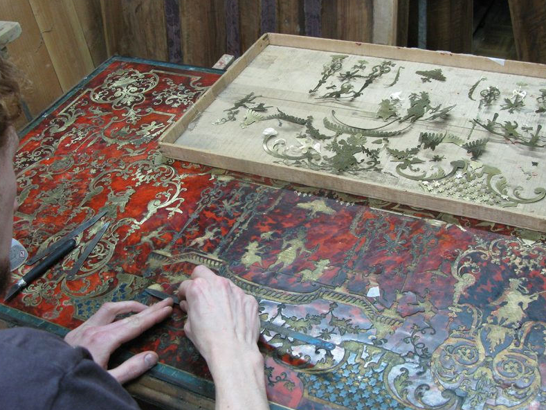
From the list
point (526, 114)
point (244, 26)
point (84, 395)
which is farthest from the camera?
point (244, 26)

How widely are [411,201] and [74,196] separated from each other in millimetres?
994

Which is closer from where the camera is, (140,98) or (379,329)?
(379,329)

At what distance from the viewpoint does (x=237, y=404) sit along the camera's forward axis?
1.12 meters

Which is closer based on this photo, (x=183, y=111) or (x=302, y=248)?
(x=302, y=248)

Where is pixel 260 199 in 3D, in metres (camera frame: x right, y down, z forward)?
(-0.03, -0.02, 1.67)

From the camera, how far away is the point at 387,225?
1.52 m

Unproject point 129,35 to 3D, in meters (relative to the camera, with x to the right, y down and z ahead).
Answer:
(-0.81, -0.96, 3.40)

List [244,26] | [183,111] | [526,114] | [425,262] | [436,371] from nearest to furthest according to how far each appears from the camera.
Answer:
1. [436,371]
2. [425,262]
3. [526,114]
4. [183,111]
5. [244,26]

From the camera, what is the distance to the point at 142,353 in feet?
4.26

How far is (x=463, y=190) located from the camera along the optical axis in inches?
59.8

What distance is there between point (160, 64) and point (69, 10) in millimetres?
1134

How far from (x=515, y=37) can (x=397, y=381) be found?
2655 mm

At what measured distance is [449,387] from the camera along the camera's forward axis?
3.76 feet

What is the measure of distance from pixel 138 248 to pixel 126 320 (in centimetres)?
27

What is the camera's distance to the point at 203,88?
2161 mm

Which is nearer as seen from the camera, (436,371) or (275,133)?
(436,371)

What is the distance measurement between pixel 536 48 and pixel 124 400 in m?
3.11

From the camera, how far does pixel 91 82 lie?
2.33 meters

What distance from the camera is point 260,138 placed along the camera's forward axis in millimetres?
1819

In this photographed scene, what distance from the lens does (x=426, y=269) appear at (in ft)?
4.56

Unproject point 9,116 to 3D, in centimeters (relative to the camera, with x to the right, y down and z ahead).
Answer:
(-49, -16, 112)

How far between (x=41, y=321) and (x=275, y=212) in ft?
2.12
